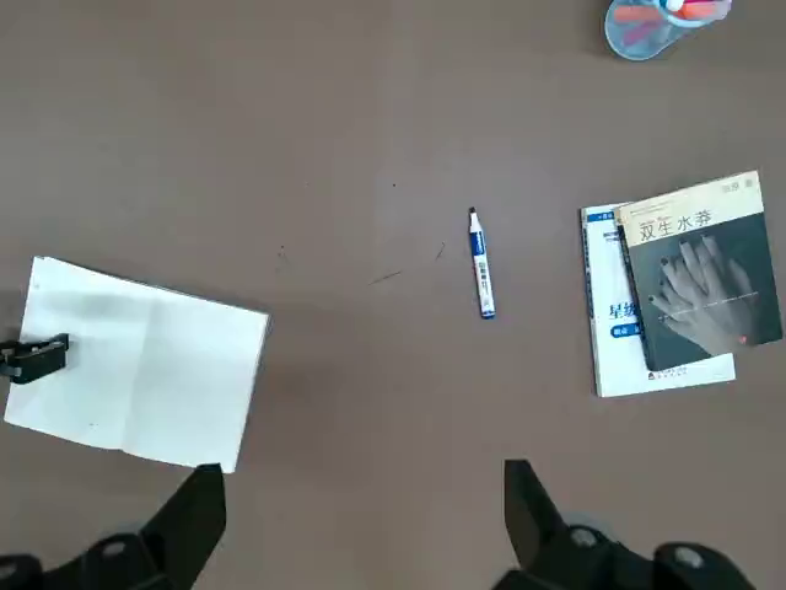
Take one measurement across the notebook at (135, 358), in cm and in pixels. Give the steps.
Physical size: about 20.7 cm
Edges: (115, 449), (152, 287)
Size in the image = sqrt((152 - 115)^2 + (449 - 287)^2) = 166 px
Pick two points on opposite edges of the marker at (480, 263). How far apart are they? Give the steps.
Physical size: about 13.7 cm
Edges: (473, 207), (488, 317)
Size in the image = sqrt((488 - 473)^2 + (317 - 207)^2) = 111 px
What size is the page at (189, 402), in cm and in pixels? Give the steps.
Physical size: about 20.5 cm
Edges: (176, 462), (212, 302)
Size in the image = sqrt((212 - 176)^2 + (462 - 302)^2) = 164 px
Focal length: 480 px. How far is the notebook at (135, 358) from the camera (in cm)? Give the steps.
Distance from the camera = focal length * physical size / size in the image = 480 * 20.7 / 166 = 59.9 cm
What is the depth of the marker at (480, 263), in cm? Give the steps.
Distance from the camera = focal length * physical size / size in the image = 480 * 13.7 / 111 = 59.2 cm
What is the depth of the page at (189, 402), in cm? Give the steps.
Distance from the camera = focal length * physical size / size in the image = 480 * 20.5 / 164 = 60.0 cm
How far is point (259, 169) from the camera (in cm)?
57.2
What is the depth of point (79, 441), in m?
0.585
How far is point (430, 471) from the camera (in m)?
0.611
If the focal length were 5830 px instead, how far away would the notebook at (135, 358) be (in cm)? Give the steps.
Distance from the camera = focal length * physical size / size in the image = 5830 * 20.7 / 166 = 727.0 cm
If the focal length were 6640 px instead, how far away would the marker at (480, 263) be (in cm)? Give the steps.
Distance from the camera = focal length * physical size / size in the image = 6640 * 13.7 / 111 = 819.5 cm
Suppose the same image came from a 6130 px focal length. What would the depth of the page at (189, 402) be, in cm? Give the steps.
Distance from the camera = focal length * physical size / size in the image = 6130 * 20.5 / 164 = 766.2 cm
